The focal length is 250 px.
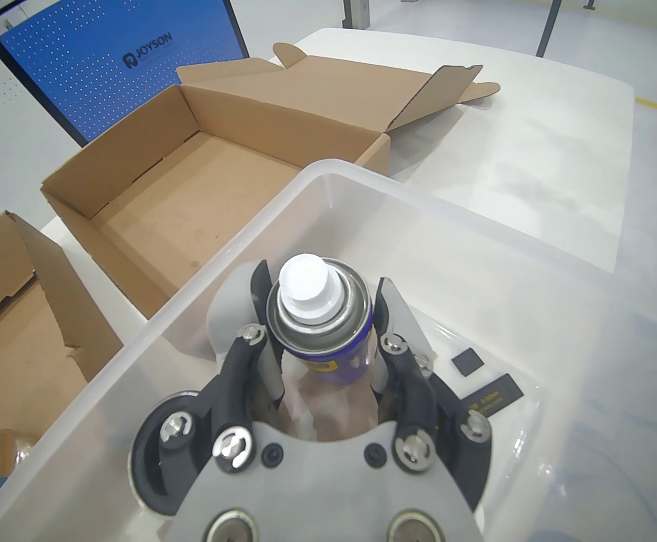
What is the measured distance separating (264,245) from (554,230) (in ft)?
0.815

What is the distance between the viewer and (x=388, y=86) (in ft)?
1.090

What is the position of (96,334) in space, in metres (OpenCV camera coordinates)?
(-0.182, 0.043, 0.189)

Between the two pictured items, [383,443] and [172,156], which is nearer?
[383,443]

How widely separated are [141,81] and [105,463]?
8.024 ft

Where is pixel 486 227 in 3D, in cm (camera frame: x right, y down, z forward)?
(7.3, -2.4, 10.7)

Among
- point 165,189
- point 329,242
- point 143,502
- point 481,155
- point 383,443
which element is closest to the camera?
point 383,443

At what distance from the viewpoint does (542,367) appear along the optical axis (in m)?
0.149

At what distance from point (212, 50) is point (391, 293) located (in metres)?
2.714

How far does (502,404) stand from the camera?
14.6 cm

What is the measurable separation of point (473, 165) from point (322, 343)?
0.885 ft

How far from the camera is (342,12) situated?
249.9cm

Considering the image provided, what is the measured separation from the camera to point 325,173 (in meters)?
0.135

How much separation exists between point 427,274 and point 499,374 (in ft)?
0.279

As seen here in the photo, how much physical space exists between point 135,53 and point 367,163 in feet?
7.750

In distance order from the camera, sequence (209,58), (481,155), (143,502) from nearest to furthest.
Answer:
(143,502), (481,155), (209,58)

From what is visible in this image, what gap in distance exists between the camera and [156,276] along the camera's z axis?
0.799 ft

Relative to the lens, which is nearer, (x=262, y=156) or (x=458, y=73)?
(x=458, y=73)

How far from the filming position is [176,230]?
0.889 feet

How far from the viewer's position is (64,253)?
0.948ft

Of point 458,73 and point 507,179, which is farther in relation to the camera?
point 507,179

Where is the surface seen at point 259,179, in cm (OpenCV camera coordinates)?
(-7.5, -12.0, 29.1)

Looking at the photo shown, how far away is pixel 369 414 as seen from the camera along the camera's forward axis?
0.160m
